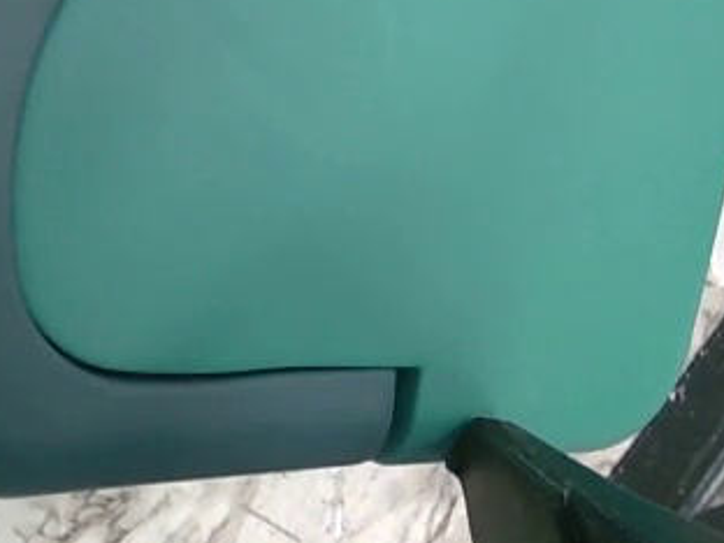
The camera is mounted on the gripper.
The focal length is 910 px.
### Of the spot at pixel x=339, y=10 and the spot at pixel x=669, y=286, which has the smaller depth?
the spot at pixel x=339, y=10

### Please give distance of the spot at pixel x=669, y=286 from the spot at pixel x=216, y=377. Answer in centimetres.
approximately 9.0 cm

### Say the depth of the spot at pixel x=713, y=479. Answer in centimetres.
approximately 47.7 cm

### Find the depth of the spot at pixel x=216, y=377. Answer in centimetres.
approximately 12.5 cm

